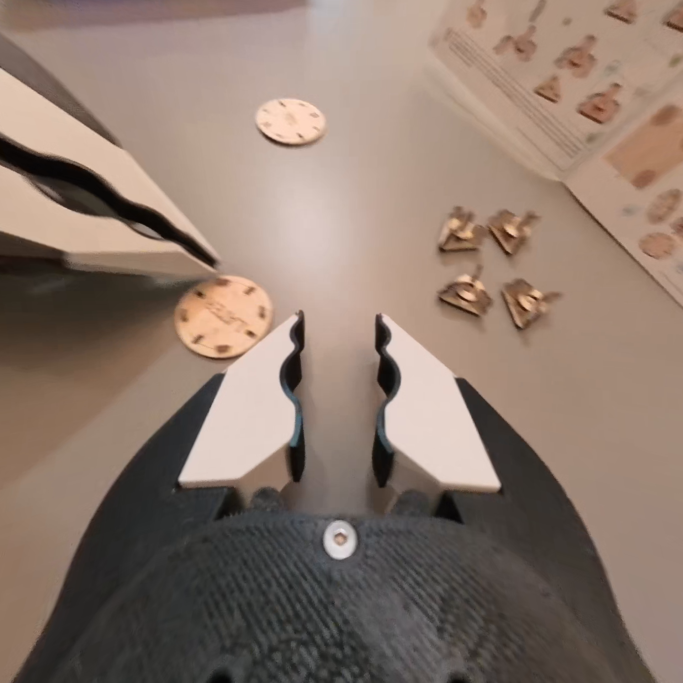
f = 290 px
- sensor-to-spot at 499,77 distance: 9.3 inches.
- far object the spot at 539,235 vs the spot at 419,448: The spot at 539,235.
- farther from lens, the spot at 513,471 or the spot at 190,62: The spot at 190,62.
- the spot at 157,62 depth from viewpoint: 9.7 inches.
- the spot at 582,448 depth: 6.3 inches.
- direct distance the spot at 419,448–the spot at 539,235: 8.7 inches.
